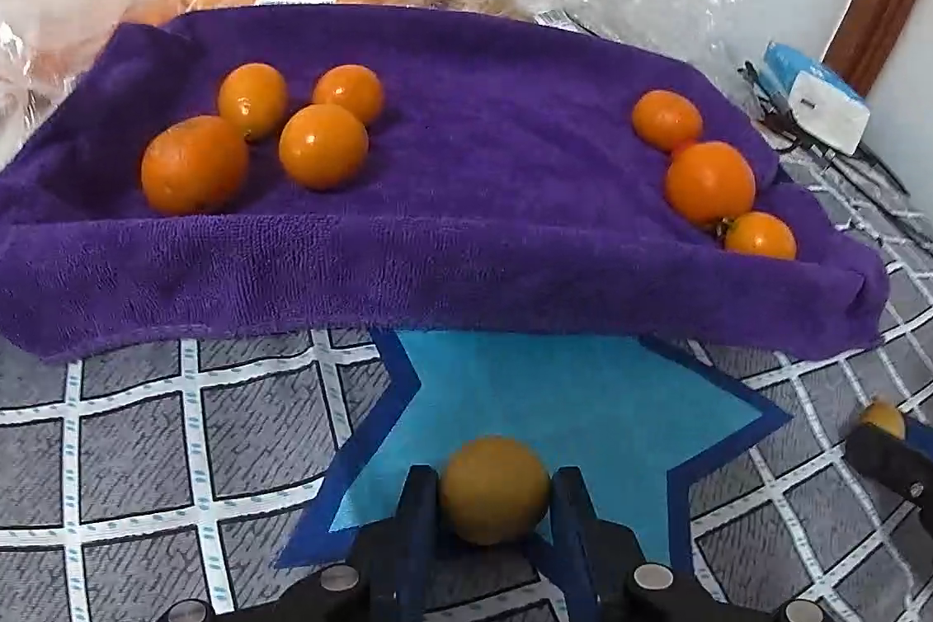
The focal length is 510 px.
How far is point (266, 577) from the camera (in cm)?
10.3
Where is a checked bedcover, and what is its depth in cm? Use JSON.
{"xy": [89, 440], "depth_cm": 10.8}
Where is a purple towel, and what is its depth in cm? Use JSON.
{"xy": [419, 242], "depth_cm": 13.0}
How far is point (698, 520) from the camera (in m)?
0.137
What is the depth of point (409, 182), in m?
0.190
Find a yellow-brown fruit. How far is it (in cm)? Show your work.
Position in the image: (494, 487)
Edge pixels: (440, 500), (549, 479)
Span in the image = √((549 - 440)² + (500 - 479)²) = 111 px
Actual span ≈ 2.6 cm
Depth = focal length · actual span / span in the image = 510 · 2.6 / 111 = 11.9 cm
